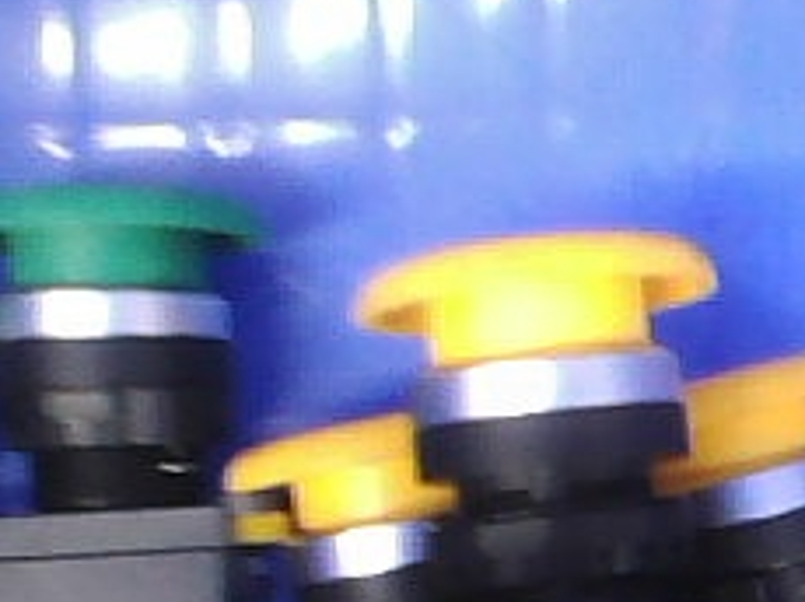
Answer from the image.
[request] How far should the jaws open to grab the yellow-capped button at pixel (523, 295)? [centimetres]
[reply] 1.2 cm.
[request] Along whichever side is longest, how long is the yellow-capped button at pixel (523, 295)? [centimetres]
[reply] 3.7 cm.
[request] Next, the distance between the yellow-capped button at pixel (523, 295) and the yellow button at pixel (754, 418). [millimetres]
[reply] 36 mm.
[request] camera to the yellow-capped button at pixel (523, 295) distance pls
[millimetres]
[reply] 169 mm.
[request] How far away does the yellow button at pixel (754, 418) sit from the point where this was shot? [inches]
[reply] 7.6 in.
